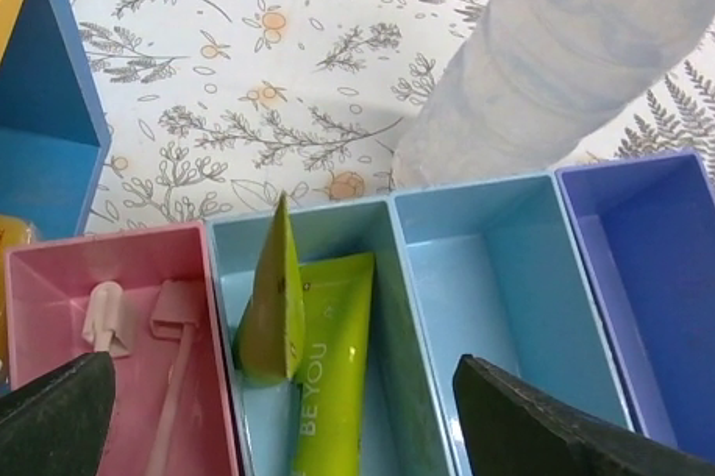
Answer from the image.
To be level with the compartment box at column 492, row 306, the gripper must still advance 4.5 in.
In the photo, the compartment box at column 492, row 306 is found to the right of the gripper.
